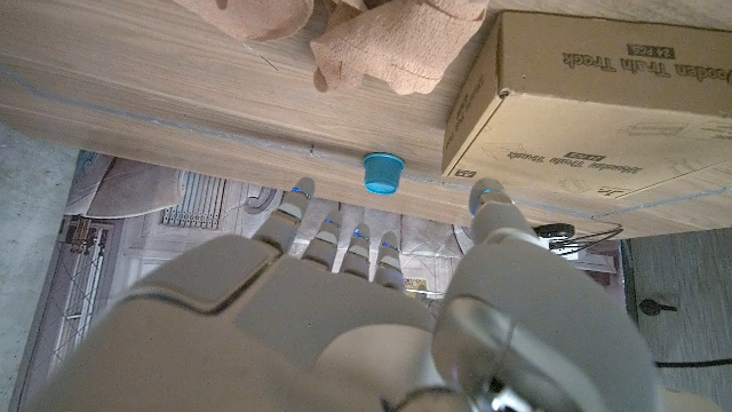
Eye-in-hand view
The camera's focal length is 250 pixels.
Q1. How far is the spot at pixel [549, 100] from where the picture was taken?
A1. I'd say 17 cm.

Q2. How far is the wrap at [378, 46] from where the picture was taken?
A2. I'd say 17 cm.

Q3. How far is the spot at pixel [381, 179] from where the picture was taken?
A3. I'd say 42 cm.

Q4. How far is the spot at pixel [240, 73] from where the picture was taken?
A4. I'd say 29 cm.

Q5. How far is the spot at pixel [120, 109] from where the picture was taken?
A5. I'd say 40 cm.

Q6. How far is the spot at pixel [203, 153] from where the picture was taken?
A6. I'd say 53 cm.

